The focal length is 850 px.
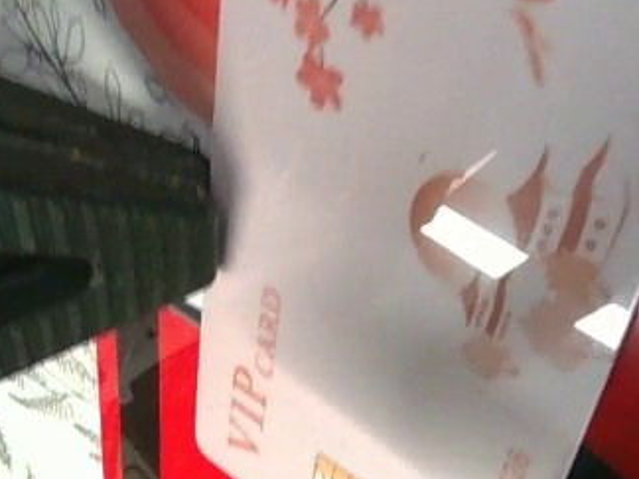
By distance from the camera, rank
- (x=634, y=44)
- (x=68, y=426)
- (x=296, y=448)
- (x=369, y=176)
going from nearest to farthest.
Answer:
(x=634, y=44) → (x=369, y=176) → (x=296, y=448) → (x=68, y=426)

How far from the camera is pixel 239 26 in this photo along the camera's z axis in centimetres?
9.5

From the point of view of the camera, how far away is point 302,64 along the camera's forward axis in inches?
3.59

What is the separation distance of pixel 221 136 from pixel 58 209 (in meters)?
0.02

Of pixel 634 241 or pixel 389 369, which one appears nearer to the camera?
pixel 634 241

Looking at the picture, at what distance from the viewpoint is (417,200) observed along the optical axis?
0.287 ft

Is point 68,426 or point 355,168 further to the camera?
point 68,426

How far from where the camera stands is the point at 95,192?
0.313 ft

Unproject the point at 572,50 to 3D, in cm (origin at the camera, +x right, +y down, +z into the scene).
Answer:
(2.1, -1.6, 7.1)

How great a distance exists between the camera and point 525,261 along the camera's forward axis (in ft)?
0.27

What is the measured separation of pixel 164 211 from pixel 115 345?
0.165 feet

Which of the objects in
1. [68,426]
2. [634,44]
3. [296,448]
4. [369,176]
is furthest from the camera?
[68,426]

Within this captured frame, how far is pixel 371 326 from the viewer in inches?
3.83

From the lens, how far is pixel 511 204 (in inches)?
3.17

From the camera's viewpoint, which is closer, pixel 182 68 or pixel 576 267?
pixel 576 267

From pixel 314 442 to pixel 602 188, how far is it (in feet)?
0.18

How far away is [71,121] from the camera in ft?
0.33

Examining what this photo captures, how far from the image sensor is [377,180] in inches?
3.53

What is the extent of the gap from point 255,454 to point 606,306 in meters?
0.06

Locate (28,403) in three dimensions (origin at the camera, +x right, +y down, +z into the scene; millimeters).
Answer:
(-62, 35, 180)

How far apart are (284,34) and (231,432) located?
0.198ft

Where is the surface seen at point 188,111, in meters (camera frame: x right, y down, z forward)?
(-0.017, -0.016, 0.108)

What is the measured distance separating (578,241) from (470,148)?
1.3 cm
